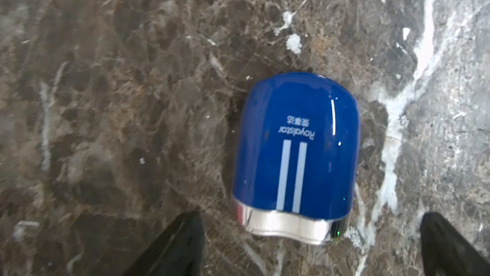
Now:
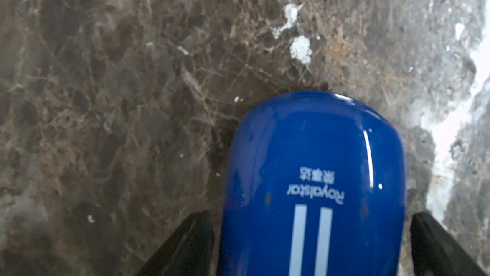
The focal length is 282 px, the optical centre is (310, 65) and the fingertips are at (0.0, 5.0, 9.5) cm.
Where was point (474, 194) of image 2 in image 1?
[416, 151]
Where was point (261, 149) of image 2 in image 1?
[263, 105]
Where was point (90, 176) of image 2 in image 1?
[143, 130]
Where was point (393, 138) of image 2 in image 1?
[352, 103]
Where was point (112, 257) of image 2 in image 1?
[156, 189]
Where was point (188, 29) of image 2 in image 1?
[216, 27]
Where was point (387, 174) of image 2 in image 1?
[345, 125]
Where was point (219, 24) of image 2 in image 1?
[237, 24]
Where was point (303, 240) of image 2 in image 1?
[288, 163]
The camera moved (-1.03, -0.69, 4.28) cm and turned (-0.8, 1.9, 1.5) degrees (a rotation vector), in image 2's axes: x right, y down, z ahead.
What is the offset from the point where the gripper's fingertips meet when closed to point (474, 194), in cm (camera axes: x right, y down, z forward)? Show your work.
Same point in image 1: (416, 151)
Lens distortion: small
With the camera's turn undone = (416, 151) rotated by (0.8, -1.9, -1.5) degrees = (407, 143)
Shift in x = 407 - 474 = -67 px
Pixels from centre = 407 - 310 = 97 px
Depth = (focal length · move right - pixels from centre · move ahead) / shift = (282 · (-1.03) - 97 · 4.28) / (-67) = (-290.46 - 415.16) / (-67) = -705.62 / (-67) = 10.5 cm
Right of the camera ≈ 6.1 cm
Down from the camera ≈ 4.5 cm
From the fingertips = (right, down, depth) - fingertips = (6.1, 4.5, 10.5) - (0.0, 5.0, 9.5) = (6.1, -0.5, 1.0) cm
Between the fingers? no
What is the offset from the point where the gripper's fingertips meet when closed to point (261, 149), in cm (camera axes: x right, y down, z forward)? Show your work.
Same point in image 1: (263, 105)
Lens distortion: small
With the camera's turn undone = (263, 105) rotated by (0.8, -1.9, -1.5) degrees = (254, 103)
Shift in y = 103 - 149 = -46 px
Pixels from centre = 103 - 65 = 38 px
Depth = (focal length · move down - pixels from centre · move ahead) / shift = (282 · (-0.69) - 38 · 4.28) / (-46) = (-194.58 - 162.64) / (-46) = -357.22 / (-46) = 7.8 cm
Right of the camera = (x - centre x) · depth / focal length = (261 - 310) · 7.8 / 282 = -1.4 cm
Down from the camera = (y - centre y) · depth / focal length = (149 - 65) · 7.8 / 282 = 2.3 cm
From the fingertips = (right, down, depth) - fingertips = (-1.4, 2.3, 7.8) - (0.0, 5.0, 9.5) = (-1.4, -2.7, -1.7) cm
Between the fingers? no
